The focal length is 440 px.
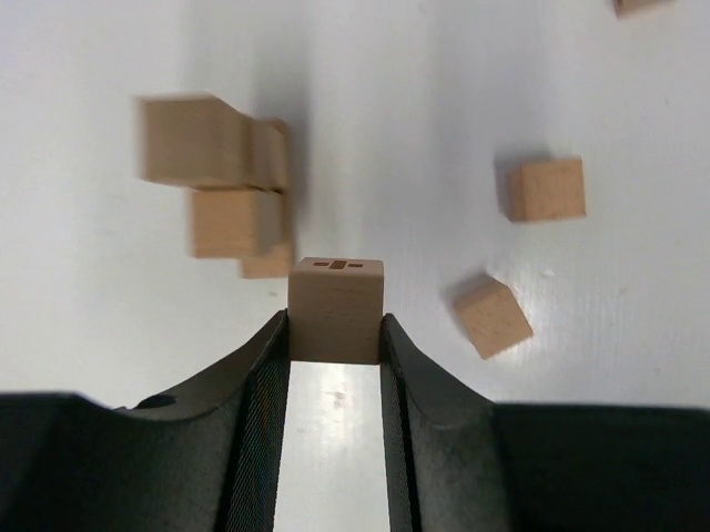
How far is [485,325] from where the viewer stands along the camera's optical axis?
234 millimetres

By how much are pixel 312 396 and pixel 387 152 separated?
0.191 m

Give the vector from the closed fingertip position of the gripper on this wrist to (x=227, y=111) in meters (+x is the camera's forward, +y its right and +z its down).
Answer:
(0.018, -0.043, -0.079)

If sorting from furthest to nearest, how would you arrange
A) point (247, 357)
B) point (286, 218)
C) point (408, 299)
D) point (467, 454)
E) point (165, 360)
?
point (165, 360) > point (408, 299) > point (286, 218) > point (247, 357) > point (467, 454)

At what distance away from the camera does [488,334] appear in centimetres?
23.4

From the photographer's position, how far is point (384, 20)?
0.254 meters

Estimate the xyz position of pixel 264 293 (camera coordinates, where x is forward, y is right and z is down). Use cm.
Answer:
(27.7, -5.7, 1.6)

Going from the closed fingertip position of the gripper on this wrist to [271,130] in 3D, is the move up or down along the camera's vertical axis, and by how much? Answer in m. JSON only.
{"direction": "up", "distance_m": 0.084}

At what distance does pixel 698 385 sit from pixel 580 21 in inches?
8.70

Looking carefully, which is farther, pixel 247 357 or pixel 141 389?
pixel 141 389

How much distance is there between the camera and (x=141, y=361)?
11.45 inches

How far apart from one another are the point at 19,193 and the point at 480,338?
1.027 feet

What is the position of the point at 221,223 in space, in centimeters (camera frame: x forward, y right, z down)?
(19.8, -6.0, -2.1)

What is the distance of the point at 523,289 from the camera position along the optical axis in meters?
0.258

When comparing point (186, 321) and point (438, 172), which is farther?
point (186, 321)

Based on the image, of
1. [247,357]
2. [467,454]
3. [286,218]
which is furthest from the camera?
[286,218]

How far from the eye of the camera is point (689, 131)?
24.1 centimetres

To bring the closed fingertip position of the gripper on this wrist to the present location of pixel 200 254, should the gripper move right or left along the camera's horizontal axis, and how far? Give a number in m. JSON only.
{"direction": "left", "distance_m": 0.065}

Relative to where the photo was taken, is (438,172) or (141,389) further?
(141,389)

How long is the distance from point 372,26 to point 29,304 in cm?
29.2

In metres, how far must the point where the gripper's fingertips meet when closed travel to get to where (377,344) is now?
0.019

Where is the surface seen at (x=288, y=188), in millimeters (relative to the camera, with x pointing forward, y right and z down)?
(249, -37, -46)

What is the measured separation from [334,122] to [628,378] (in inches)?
9.19

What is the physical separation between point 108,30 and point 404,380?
0.305 metres

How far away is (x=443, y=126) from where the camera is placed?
255 mm

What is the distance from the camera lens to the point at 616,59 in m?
0.241

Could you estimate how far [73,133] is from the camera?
28.2cm
